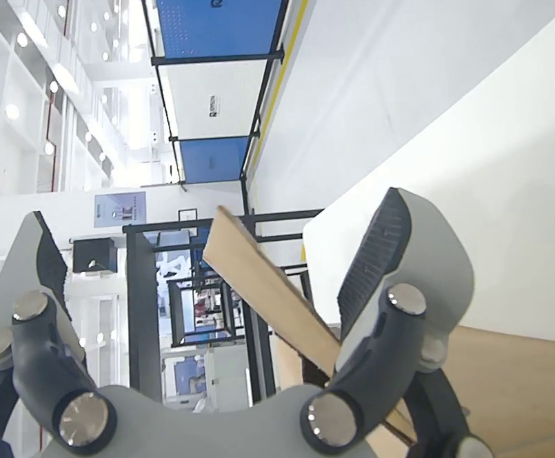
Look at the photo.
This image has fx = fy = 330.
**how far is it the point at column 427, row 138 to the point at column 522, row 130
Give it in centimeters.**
11.4 cm

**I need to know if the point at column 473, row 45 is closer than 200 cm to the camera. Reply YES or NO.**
YES

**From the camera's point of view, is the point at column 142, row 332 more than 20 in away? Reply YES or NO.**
YES

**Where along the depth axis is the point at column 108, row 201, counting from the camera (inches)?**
142.7 in

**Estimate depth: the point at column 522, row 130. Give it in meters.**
0.243 m

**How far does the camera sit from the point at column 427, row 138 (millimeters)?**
353 mm

